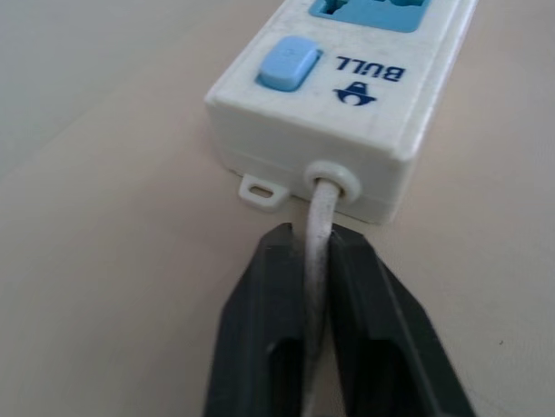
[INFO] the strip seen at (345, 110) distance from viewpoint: 8.8 centimeters
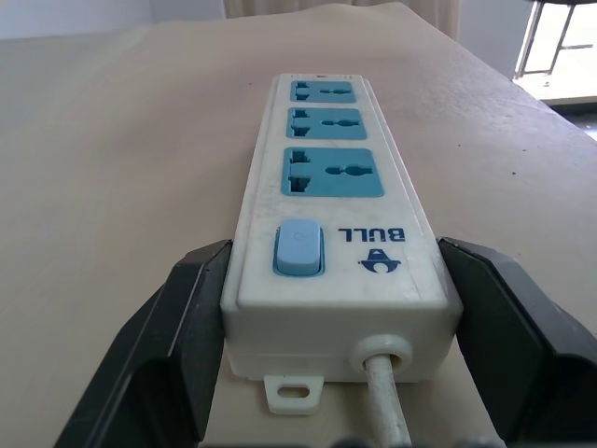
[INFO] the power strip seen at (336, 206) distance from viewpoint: 11.1 centimeters
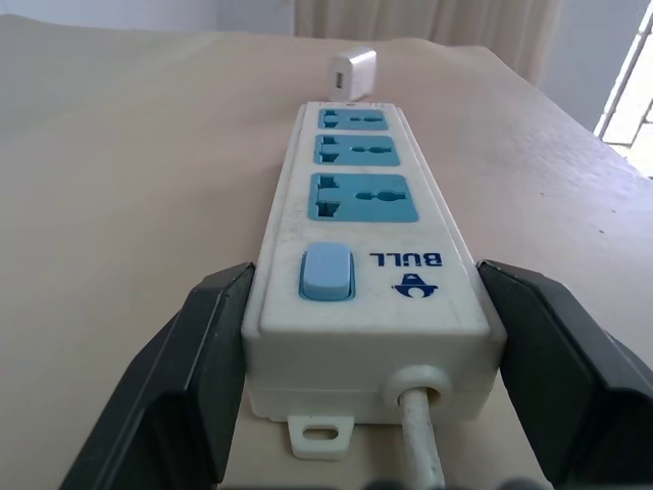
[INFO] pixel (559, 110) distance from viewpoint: 32.8 centimeters
